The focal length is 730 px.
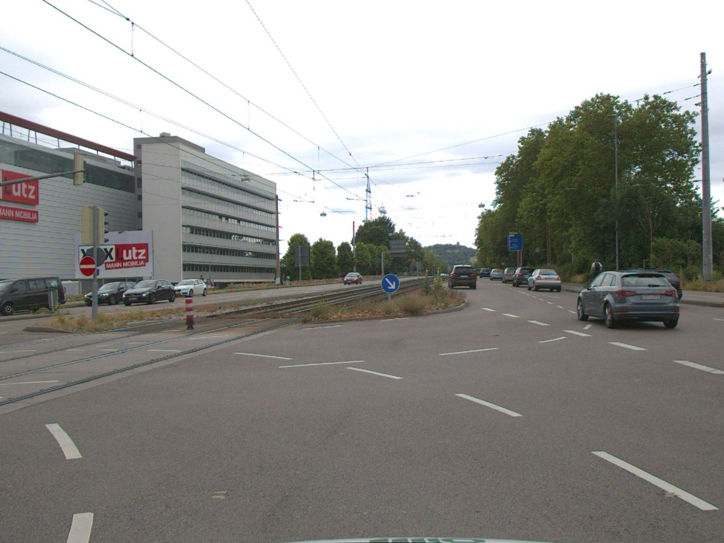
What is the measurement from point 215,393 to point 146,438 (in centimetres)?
234

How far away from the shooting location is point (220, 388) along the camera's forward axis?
9.60 m

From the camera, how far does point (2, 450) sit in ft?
21.2

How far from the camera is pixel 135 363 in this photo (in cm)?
1252

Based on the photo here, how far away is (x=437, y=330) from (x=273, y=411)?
1034cm

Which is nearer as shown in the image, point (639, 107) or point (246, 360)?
point (246, 360)

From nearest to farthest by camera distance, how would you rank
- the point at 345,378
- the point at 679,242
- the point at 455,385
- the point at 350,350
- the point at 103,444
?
the point at 103,444 → the point at 455,385 → the point at 345,378 → the point at 350,350 → the point at 679,242

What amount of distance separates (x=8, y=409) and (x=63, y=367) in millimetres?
3955

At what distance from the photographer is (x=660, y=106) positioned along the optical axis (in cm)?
5341

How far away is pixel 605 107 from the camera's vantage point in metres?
54.7

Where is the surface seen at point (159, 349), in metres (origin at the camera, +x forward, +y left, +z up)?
(14.56, 3.98, -1.47)

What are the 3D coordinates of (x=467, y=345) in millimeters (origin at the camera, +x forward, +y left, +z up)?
(14383, -2092, -1386)

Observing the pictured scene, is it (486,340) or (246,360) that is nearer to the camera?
(246,360)

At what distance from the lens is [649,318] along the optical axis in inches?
682

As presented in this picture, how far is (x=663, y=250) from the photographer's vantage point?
4569cm

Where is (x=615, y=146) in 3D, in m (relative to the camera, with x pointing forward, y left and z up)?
(53.70, -18.85, 8.86)

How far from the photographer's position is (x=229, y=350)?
1405cm

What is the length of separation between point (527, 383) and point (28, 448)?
19.4 ft

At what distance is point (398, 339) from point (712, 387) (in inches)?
304

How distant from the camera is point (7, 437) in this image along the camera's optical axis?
6937mm

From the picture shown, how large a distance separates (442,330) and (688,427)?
11151 millimetres

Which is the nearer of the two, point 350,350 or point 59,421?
point 59,421

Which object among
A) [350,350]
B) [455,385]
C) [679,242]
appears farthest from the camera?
[679,242]
